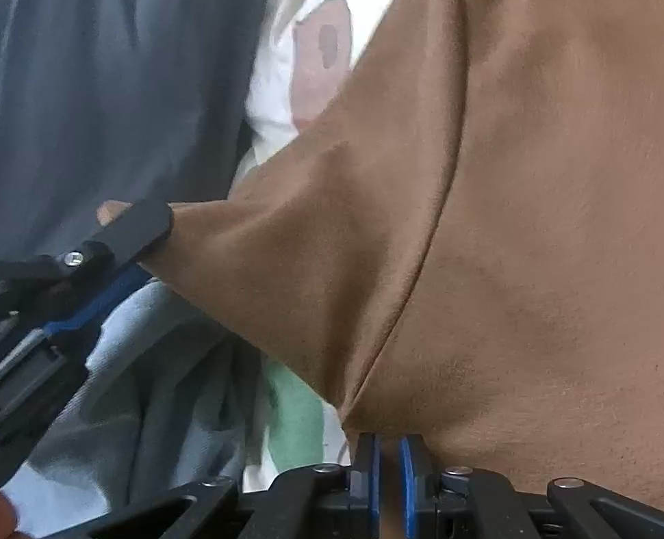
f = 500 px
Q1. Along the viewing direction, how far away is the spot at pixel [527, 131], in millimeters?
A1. About 173 millimeters.

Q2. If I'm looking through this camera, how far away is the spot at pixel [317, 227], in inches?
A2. About 7.5 inches.

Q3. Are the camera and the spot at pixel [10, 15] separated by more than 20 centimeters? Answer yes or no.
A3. Yes.

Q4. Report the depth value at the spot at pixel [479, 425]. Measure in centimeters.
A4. About 15.0 centimeters.

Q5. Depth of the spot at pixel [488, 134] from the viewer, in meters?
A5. About 0.183 meters.

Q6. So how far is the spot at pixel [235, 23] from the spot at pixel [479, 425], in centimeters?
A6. About 35.1 centimeters.

